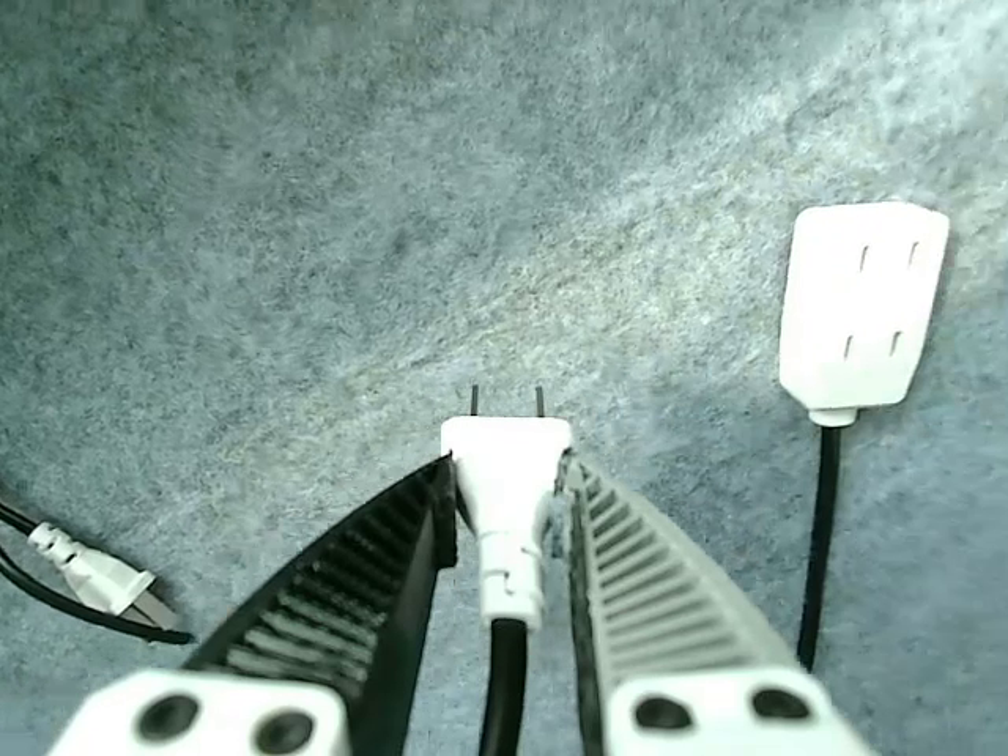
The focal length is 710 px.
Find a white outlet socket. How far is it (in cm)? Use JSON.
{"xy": [863, 306], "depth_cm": 17.2}
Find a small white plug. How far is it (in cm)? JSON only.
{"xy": [101, 578], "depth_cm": 22.8}
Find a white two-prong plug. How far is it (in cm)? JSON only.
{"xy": [504, 501], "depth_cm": 12.6}
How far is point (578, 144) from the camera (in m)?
0.186
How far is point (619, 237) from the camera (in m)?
0.192
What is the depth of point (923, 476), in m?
0.202
